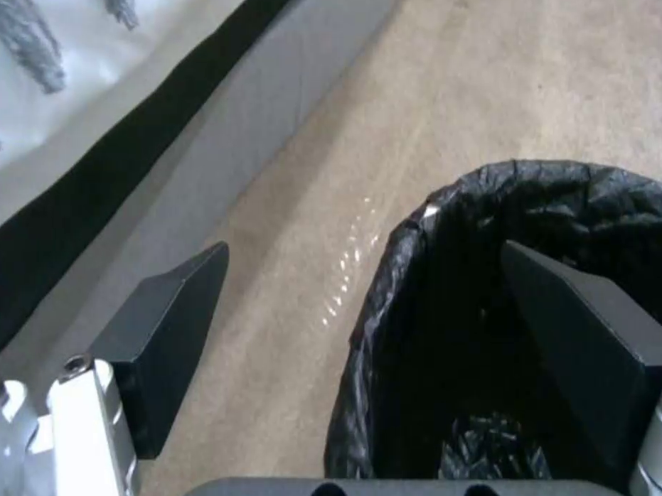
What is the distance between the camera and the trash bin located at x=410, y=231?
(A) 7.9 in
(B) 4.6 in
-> A
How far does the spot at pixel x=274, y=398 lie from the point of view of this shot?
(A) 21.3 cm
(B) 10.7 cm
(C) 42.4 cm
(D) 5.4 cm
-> C
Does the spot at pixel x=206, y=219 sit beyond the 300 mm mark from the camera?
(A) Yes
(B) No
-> A
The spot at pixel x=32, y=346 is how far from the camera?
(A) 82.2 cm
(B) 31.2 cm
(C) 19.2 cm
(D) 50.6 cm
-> B
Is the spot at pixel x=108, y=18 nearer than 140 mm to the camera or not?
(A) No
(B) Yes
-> A
